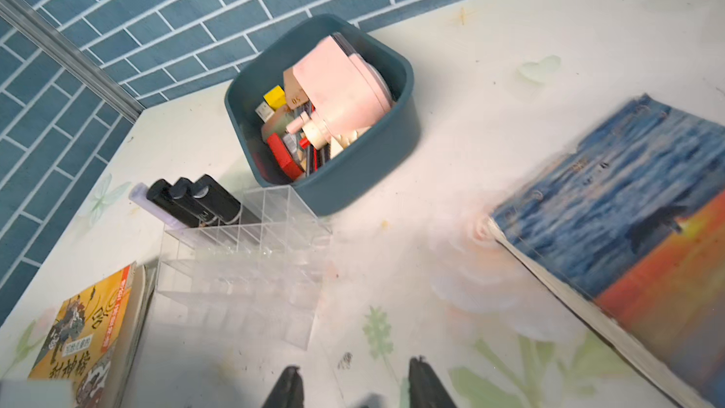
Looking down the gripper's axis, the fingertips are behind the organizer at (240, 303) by 170 millimeters.
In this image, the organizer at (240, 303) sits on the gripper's left.
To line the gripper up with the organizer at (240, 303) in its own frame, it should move 103 millimeters left and 141 millimeters down.
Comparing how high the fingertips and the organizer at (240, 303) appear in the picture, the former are lower.
